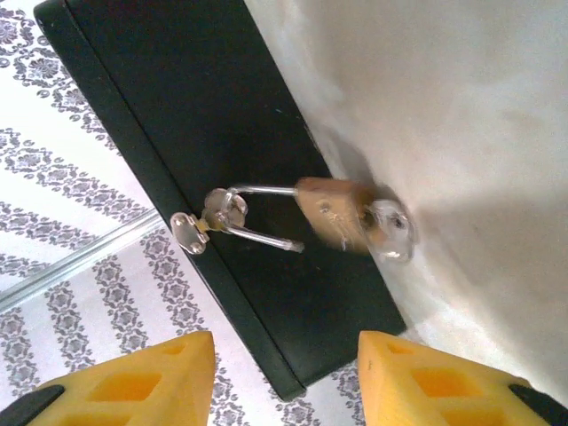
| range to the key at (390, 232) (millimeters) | 115 |
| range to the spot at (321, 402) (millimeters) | 715 |
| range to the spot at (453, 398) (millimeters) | 60 |
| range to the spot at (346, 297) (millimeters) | 195 |
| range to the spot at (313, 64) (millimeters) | 114 |
